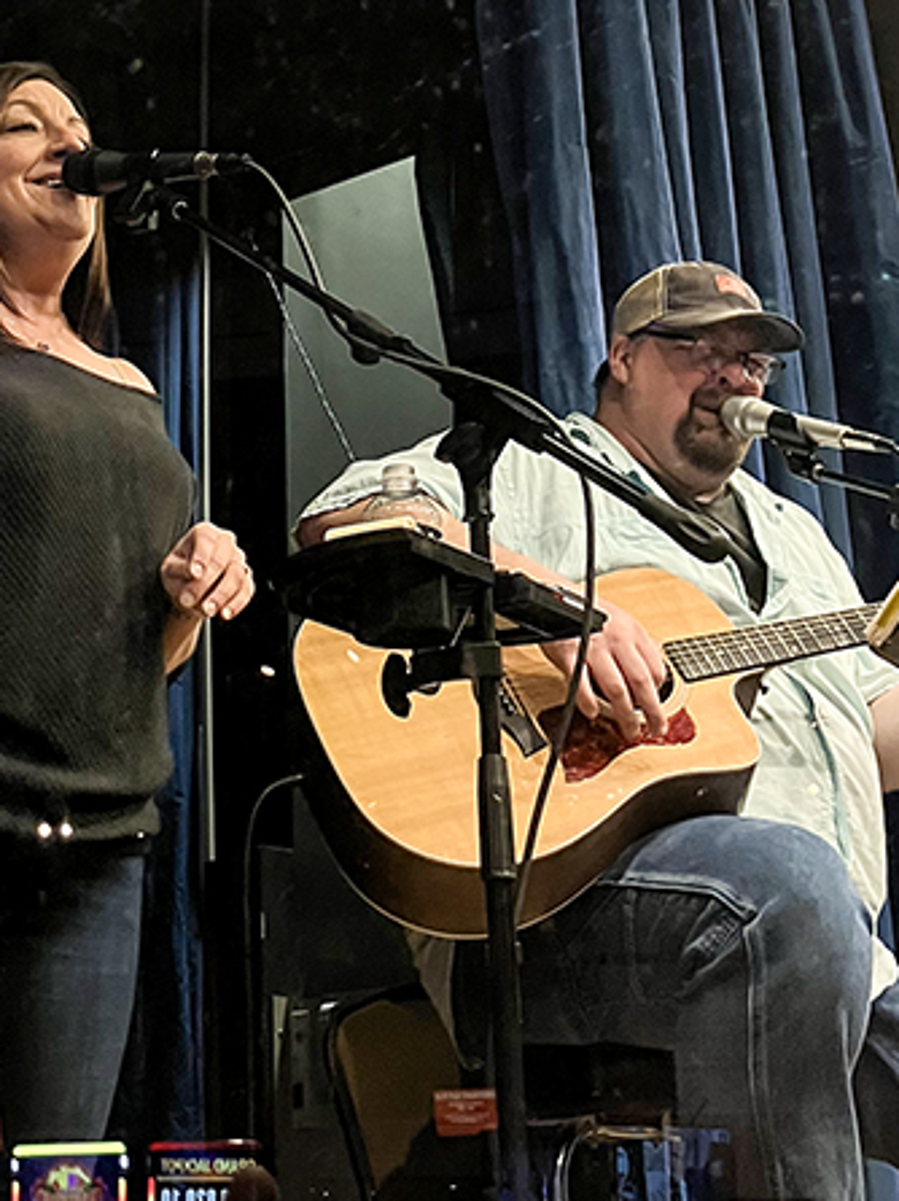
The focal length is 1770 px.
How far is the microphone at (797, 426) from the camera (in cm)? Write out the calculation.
Edges: (719, 412), (896, 447)
True span parallel to the image plane: about 18.3 cm
Span in the image = sqrt((896 - 719)^2 + (447 - 412)^2) = 180 px
Depth = focal length * true span / span in the image = 1770 * 18.3 / 180 = 179.9 cm
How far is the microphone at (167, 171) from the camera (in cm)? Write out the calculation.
Edges: (61, 169), (248, 169)
True span parallel to the image plane: about 15.1 cm
Span in the image = 248 - 61 = 187 px
Depth = focal length * true span / span in the image = 1770 * 15.1 / 187 = 142.9 cm
